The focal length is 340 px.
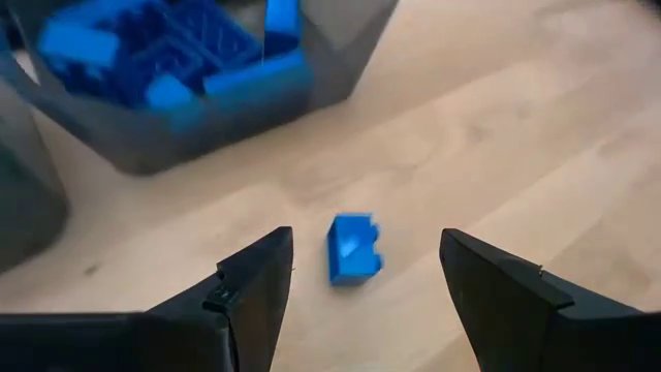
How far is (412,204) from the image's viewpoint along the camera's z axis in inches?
8.93

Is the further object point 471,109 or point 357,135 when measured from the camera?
point 471,109

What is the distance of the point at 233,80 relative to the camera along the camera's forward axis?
197 mm

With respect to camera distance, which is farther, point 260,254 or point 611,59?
point 611,59

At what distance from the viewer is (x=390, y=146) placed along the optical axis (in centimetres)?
24.4

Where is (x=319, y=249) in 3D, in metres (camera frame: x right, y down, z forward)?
(-0.008, 0.036, 0.202)

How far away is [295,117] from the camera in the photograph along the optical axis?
0.236 m

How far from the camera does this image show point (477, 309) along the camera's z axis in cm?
8.3

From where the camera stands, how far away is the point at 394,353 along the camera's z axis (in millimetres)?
184

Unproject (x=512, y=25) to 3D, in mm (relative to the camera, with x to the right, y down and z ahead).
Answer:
(180, -164, 332)

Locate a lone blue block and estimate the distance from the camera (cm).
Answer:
(352, 248), 17.4 cm

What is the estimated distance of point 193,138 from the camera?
19.7 centimetres

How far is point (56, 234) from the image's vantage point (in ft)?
0.589

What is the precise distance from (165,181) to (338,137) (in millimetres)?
116

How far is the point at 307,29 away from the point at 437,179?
16.5 cm

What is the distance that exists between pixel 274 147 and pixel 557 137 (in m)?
0.232

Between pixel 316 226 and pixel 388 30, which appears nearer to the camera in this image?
pixel 316 226

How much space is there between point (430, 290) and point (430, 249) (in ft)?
0.085
